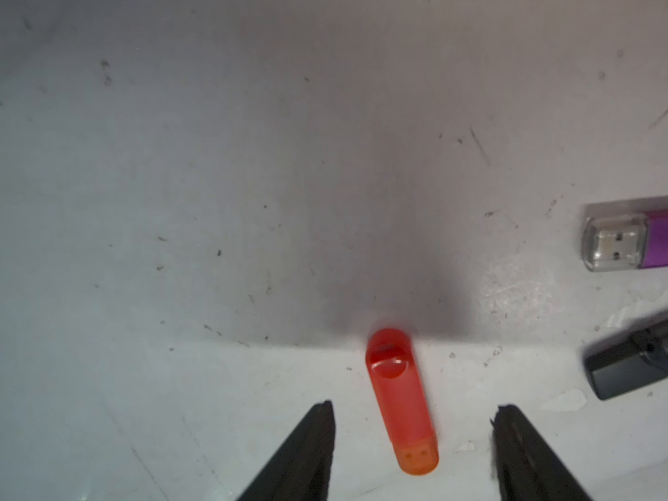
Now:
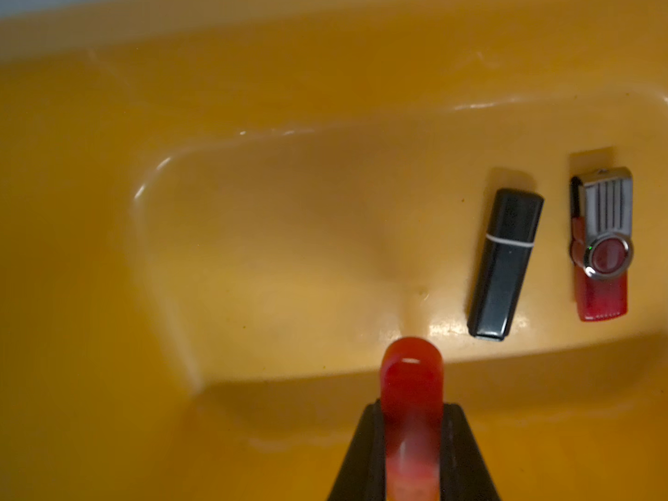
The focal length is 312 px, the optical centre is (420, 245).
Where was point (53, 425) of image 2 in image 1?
out of view
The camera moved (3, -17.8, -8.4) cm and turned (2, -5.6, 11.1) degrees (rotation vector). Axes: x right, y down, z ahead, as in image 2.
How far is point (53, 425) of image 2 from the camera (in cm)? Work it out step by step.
In image 1: out of view, so can't triangulate
Depth by eye ≈ 9.5 cm
